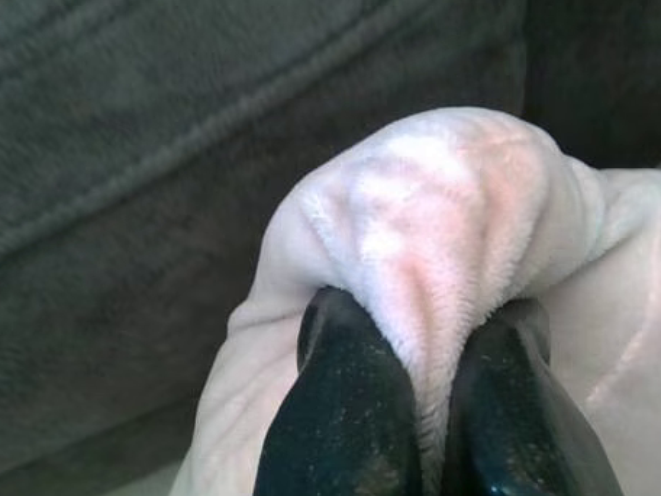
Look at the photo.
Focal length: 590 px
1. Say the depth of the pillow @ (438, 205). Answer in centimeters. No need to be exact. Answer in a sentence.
That's 8 cm.
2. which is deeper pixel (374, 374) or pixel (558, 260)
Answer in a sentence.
Pixel (558, 260) is further.
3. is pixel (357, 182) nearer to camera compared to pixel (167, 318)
yes
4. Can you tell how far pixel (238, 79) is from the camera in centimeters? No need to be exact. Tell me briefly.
16 cm.
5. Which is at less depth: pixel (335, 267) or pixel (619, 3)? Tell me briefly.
Pixel (335, 267).
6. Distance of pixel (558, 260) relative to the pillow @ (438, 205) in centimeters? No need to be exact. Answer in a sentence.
It's about 3 cm.
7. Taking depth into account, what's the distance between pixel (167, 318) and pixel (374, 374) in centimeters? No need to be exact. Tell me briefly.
About 15 cm, straight-line.
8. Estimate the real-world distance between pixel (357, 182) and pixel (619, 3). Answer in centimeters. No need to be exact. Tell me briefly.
Looks like 18 cm.
